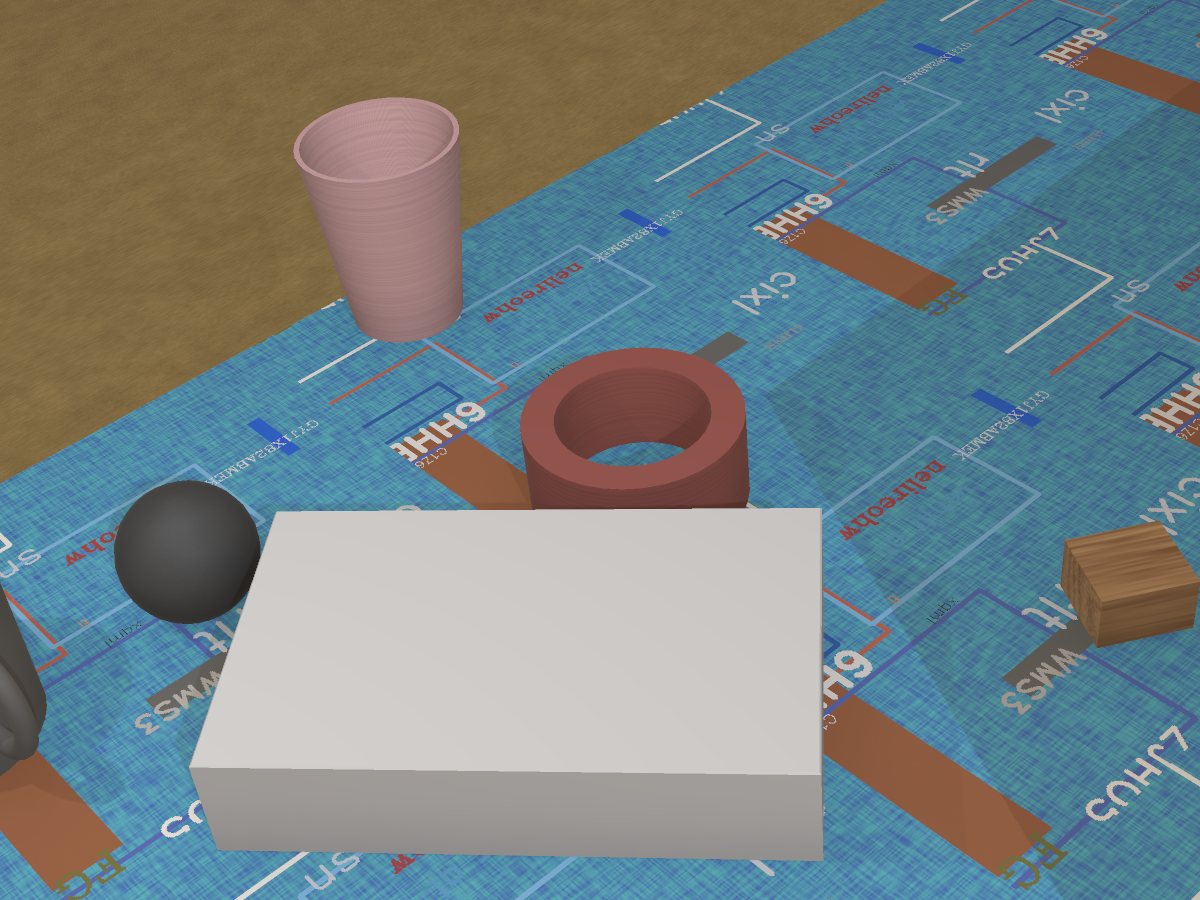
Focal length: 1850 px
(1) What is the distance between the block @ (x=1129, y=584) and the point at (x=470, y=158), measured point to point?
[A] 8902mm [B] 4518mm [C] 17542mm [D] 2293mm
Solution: [D]
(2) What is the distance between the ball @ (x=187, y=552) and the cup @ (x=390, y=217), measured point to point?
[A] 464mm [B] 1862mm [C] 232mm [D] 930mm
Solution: [C]
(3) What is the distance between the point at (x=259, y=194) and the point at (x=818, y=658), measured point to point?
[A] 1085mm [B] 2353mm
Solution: [B]
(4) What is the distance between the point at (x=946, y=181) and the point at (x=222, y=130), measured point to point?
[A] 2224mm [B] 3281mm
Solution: [A]
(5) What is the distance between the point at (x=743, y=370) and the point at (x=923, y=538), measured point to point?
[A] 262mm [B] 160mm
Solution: [B]
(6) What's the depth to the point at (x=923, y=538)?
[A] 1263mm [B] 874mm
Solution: [B]
